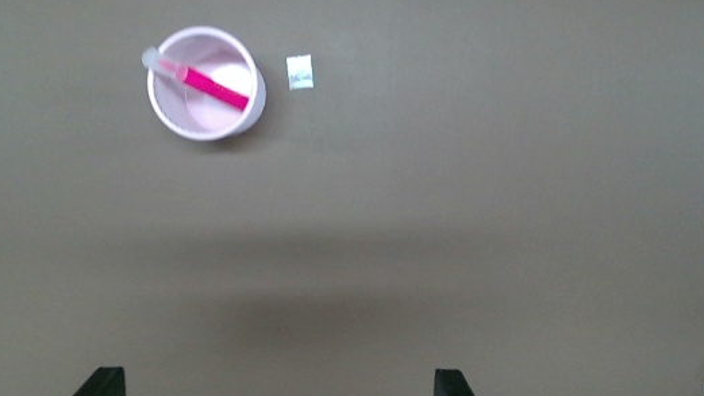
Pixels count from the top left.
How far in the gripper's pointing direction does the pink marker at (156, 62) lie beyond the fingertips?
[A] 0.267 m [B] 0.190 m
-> [A] 0.267 m
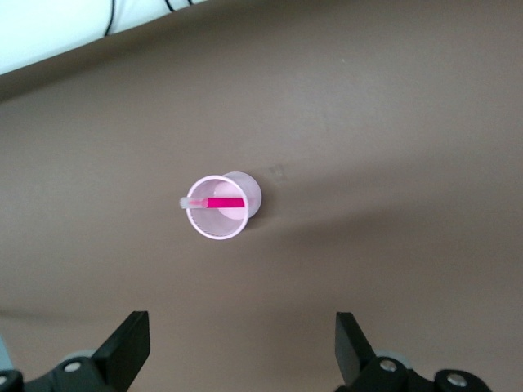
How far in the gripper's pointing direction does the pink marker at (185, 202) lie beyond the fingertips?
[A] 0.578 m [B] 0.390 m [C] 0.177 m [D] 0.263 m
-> [D] 0.263 m
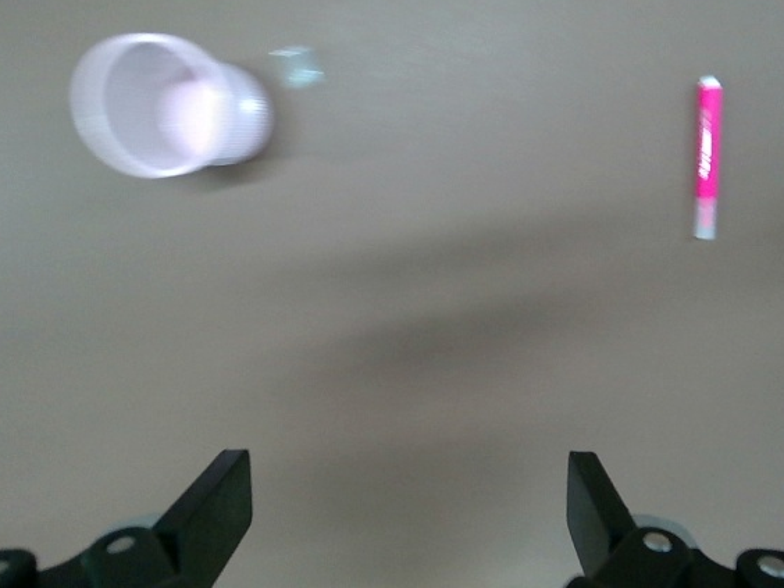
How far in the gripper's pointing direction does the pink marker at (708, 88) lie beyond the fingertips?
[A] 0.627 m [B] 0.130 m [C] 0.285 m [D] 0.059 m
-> [C] 0.285 m
